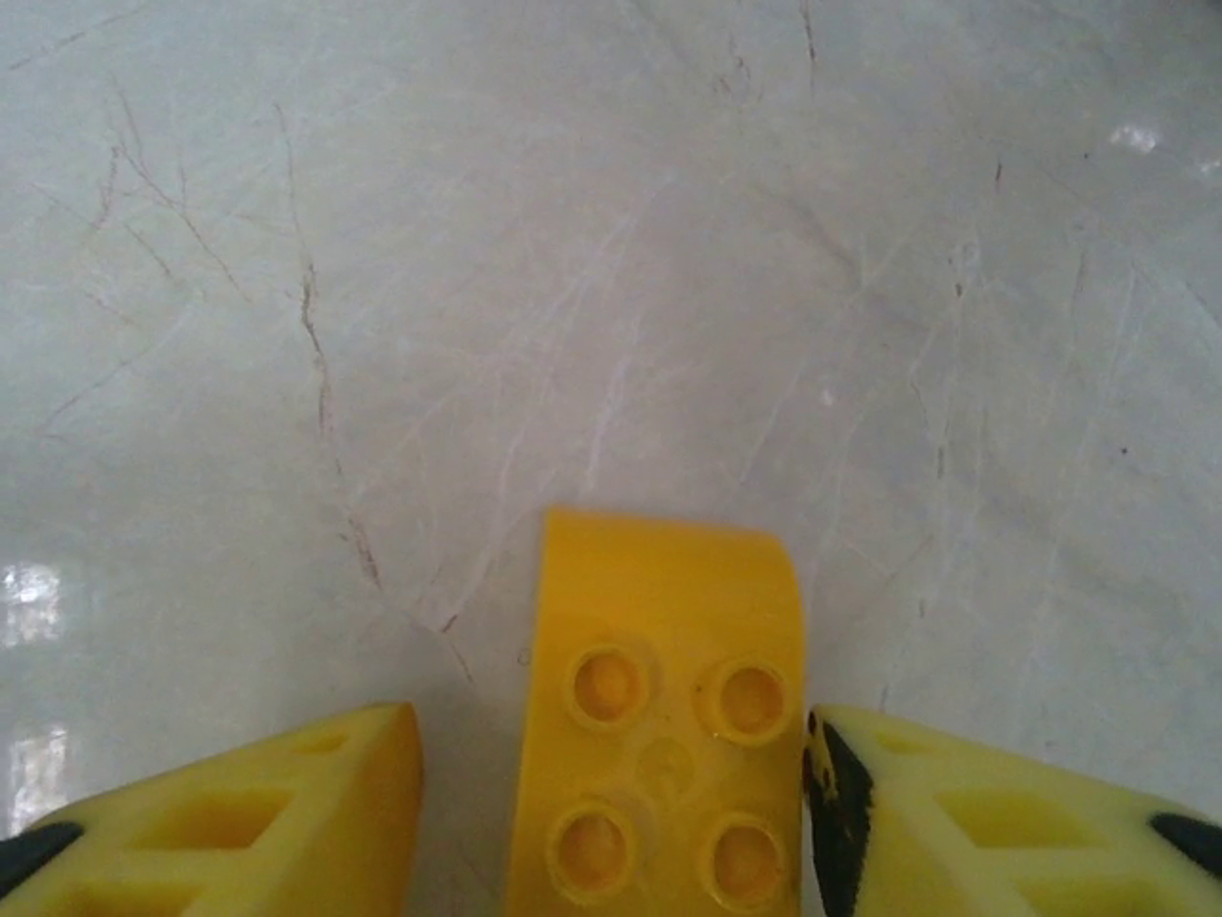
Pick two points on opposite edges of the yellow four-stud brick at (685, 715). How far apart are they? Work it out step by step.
Real span ≈ 3.1 cm
Endpoints: (526, 712), (801, 718)
Span in the image = √((801 − 526)² + (718 − 712)²) = 275 px
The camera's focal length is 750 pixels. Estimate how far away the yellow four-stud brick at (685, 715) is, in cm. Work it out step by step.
Depth = focal length × real span / span in the image = 750 × 3.1 / 275 = 8.5 cm
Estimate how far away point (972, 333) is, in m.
0.127
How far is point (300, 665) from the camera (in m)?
0.097
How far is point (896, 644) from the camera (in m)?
0.110
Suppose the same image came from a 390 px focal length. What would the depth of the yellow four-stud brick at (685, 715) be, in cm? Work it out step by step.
Depth = focal length × real span / span in the image = 390 × 3.1 / 275 = 4.4 cm
